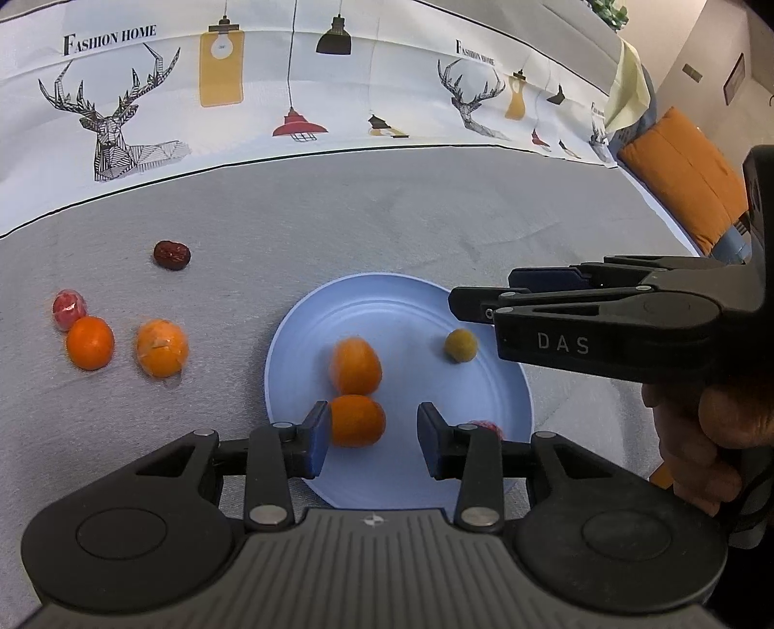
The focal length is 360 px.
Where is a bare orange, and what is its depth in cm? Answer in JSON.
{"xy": [356, 367], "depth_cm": 22.7}
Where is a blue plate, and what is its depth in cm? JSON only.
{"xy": [401, 315], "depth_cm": 29.2}
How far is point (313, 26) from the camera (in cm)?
37.0
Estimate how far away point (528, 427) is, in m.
0.24
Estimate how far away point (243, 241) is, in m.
0.30
